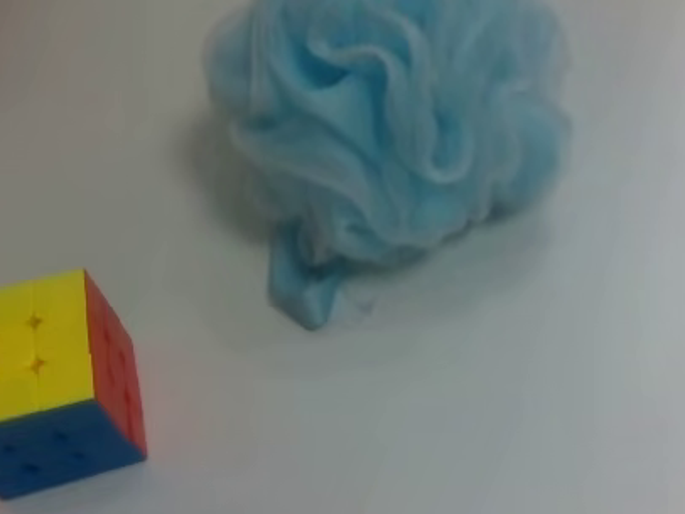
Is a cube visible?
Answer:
Yes
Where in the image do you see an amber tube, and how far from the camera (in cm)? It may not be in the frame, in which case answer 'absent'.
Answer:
absent
